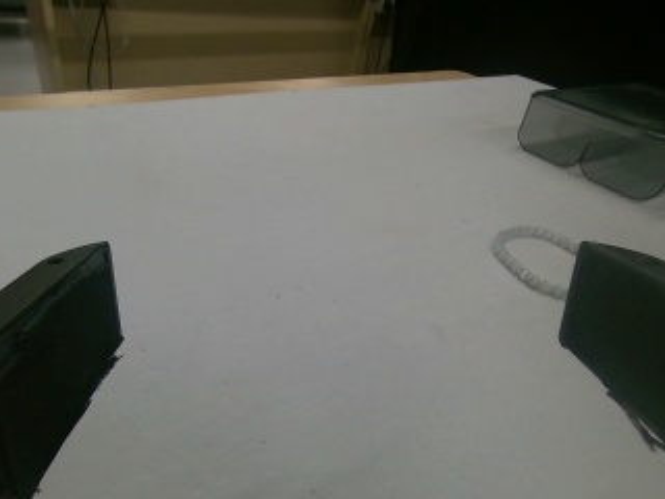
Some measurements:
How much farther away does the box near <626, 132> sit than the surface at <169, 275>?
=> 5.5 in
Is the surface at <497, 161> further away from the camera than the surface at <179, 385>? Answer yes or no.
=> Yes
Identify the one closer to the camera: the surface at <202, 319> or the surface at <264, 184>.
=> The surface at <202, 319>
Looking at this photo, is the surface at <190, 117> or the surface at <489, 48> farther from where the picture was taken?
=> The surface at <489, 48>
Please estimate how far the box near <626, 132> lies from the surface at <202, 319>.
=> 12.8 in
